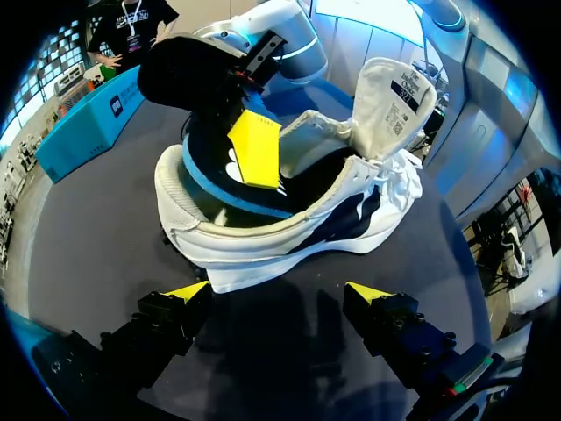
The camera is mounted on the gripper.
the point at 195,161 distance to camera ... 8.0 cm.
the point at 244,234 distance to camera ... 9.7 cm.
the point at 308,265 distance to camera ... 17.9 cm.
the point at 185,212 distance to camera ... 8.9 cm.
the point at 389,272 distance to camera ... 17.6 cm.
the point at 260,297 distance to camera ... 16.0 cm.
